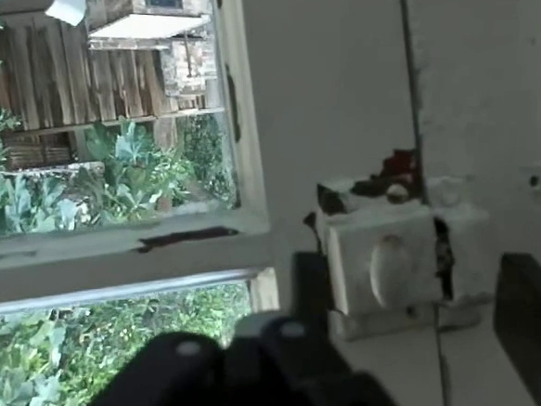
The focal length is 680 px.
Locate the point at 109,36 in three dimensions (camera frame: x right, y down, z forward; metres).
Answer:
(-1.041, -1.074, 4.454)

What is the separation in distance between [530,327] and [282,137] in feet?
0.288

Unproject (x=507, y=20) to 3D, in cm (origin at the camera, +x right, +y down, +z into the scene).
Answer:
(7.1, -5.4, 20.3)

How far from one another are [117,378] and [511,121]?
0.482ft

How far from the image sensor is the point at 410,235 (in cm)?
18.9

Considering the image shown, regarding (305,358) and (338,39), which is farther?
(338,39)

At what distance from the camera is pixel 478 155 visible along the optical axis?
20.5 cm

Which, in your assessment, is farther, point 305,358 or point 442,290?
point 442,290

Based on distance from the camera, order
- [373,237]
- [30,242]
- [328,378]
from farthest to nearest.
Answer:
[30,242], [373,237], [328,378]

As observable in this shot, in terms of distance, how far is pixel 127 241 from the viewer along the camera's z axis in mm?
204

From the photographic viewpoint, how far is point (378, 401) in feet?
0.313

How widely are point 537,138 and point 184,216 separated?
112 mm

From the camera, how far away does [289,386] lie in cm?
10.5

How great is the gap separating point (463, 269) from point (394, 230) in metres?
0.024

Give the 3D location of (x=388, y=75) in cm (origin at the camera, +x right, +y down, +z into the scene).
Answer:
(3.5, -3.7, 20.0)

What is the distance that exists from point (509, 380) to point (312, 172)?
0.091 meters

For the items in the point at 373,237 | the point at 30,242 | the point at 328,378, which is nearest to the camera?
the point at 328,378

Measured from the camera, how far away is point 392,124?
201mm

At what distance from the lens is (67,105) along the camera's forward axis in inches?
177.10

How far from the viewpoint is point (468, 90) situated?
0.667ft

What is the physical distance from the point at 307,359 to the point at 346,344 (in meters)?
0.094

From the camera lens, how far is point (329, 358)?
114 millimetres
